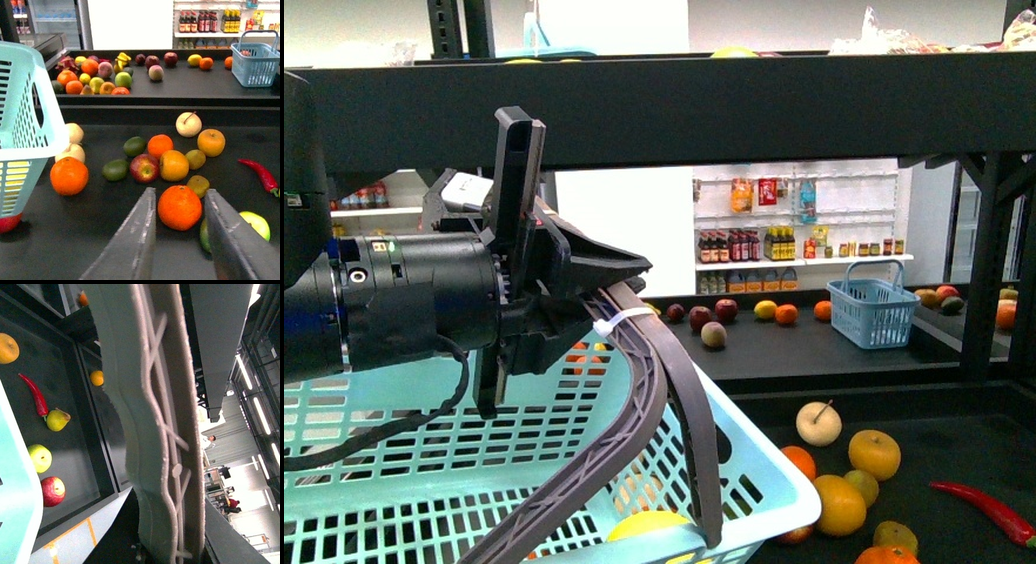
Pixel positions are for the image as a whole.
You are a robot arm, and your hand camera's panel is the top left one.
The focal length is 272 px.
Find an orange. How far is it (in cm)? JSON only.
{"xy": [180, 217], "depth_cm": 57.3}
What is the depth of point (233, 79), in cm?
149.6
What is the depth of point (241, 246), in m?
0.070
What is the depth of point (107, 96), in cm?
112.9
